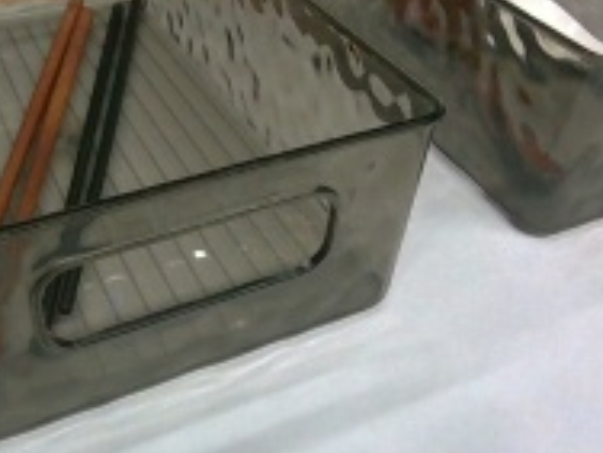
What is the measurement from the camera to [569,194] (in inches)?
10.56

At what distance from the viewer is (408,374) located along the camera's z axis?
0.225 meters

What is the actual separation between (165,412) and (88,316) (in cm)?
4.4

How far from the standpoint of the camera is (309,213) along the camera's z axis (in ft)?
0.888

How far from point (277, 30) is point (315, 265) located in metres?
0.106

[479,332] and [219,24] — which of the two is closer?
[479,332]

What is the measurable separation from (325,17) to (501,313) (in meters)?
0.118

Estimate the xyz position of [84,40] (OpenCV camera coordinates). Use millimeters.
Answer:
(-112, -96, 347)

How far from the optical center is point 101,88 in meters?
0.319

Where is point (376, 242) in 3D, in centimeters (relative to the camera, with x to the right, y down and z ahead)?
(2.2, 0.5, 21.9)

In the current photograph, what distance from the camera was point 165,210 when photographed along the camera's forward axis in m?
0.163

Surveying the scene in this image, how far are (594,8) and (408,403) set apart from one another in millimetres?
288

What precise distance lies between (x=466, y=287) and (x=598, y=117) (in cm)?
7.2

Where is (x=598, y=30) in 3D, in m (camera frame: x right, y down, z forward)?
(0.165, -0.110, 0.406)

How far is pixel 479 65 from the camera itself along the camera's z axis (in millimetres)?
275

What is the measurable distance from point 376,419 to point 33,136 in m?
0.177

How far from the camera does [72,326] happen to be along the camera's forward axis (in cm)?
22.1

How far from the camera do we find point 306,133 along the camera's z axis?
10.58 inches

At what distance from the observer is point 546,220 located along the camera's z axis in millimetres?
275

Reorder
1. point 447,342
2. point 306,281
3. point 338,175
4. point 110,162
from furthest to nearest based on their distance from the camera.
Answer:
point 110,162 → point 447,342 → point 306,281 → point 338,175

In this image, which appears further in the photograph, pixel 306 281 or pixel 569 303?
pixel 569 303

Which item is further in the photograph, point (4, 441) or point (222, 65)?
point (222, 65)

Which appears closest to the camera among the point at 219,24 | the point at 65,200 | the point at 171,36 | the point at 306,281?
the point at 306,281
